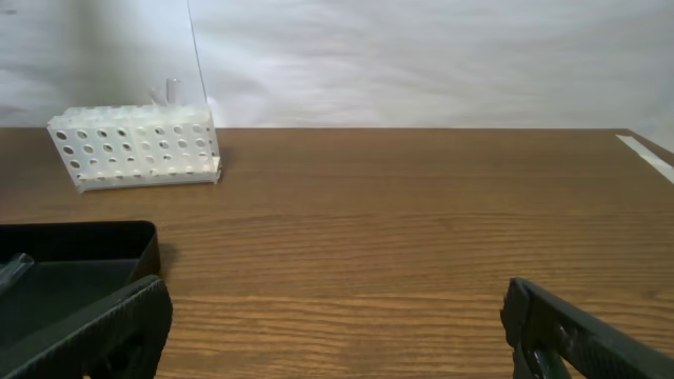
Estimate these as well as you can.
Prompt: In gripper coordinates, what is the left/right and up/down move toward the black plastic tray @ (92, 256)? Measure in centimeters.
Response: 24.3 cm to the left and 14.0 cm down

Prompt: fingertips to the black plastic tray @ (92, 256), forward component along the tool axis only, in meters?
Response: About 0.189 m

